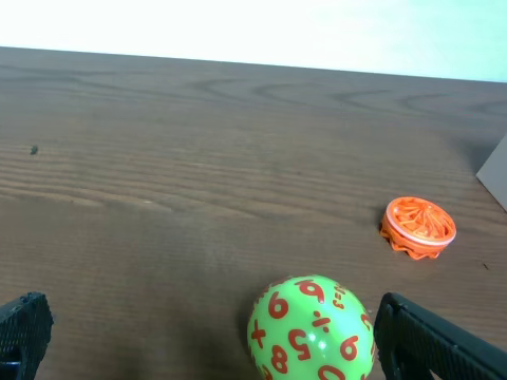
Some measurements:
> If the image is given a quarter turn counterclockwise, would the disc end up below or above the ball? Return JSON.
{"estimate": "above"}
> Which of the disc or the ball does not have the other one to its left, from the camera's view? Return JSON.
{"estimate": "the ball"}
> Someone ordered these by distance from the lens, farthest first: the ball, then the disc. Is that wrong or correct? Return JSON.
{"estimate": "wrong"}
